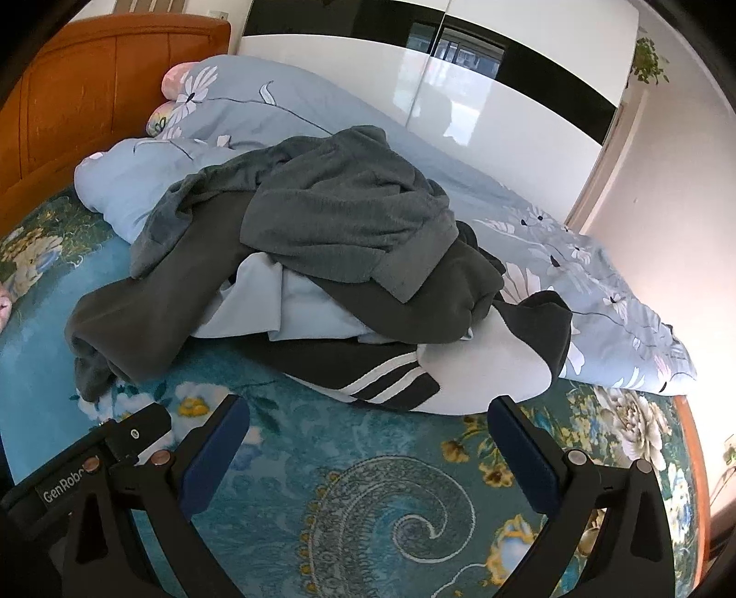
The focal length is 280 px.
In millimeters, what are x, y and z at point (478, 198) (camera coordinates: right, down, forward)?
(339, -351, 760)

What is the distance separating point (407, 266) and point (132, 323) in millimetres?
265

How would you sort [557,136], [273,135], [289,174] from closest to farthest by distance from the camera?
[289,174], [273,135], [557,136]

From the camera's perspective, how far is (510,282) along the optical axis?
0.379m

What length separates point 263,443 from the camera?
205mm

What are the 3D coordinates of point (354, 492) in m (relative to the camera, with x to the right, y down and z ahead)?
(-0.010, 0.142, 0.193)

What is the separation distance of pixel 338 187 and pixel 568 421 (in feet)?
1.327

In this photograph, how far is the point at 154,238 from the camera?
0.285 metres

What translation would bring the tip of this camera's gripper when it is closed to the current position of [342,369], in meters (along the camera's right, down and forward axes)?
(-0.021, 0.009, 0.104)

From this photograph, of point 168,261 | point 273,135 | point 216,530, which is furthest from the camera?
point 273,135

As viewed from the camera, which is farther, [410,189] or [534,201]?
[534,201]

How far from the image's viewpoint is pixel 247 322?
0.237 meters

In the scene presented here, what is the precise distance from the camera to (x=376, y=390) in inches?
8.91

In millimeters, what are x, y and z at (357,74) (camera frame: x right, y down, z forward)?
(-46, -1212, 1046)

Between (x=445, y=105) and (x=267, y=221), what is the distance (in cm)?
132.3

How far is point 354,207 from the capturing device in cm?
26.0

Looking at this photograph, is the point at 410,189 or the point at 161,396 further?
the point at 410,189

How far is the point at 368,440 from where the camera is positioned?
0.754ft

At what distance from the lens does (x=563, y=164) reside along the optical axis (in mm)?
1082

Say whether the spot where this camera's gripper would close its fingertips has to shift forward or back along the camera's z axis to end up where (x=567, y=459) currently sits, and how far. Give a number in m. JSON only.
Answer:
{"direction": "back", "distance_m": 0.070}

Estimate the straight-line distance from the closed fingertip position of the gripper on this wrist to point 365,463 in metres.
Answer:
0.122

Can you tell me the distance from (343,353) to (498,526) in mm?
219

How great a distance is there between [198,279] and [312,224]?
0.418 ft

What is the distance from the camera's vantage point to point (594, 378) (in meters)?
0.332

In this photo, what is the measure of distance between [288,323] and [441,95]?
4.667 ft

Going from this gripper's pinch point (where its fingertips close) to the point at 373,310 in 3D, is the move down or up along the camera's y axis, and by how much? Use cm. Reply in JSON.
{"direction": "up", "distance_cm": 4.0}

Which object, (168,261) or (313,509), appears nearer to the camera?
(313,509)
